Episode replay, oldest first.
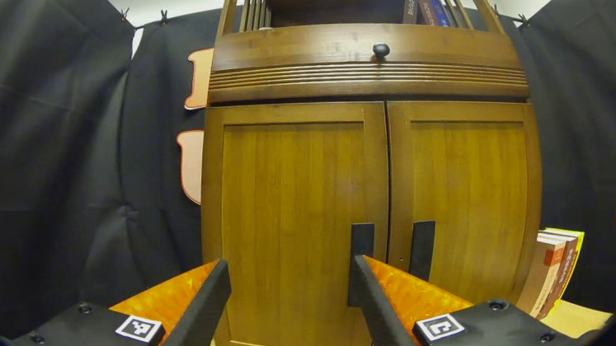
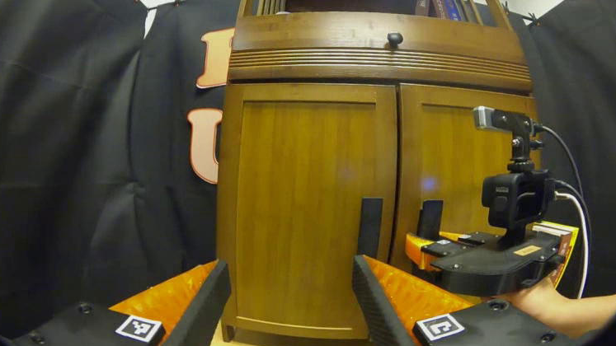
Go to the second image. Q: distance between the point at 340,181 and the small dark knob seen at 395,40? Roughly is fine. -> 27 cm
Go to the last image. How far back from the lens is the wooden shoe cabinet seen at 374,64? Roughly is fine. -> 38 cm
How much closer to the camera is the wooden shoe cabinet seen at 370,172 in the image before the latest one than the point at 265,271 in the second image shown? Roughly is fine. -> 6 cm
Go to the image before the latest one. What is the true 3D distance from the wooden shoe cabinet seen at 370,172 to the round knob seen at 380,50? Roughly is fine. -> 21 cm
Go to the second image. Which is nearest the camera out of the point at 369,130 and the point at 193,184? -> The point at 369,130
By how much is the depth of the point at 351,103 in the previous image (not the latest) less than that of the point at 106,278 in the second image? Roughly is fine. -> 37 cm
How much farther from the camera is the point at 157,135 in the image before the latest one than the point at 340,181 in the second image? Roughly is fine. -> 56 cm
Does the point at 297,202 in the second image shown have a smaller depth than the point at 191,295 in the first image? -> No
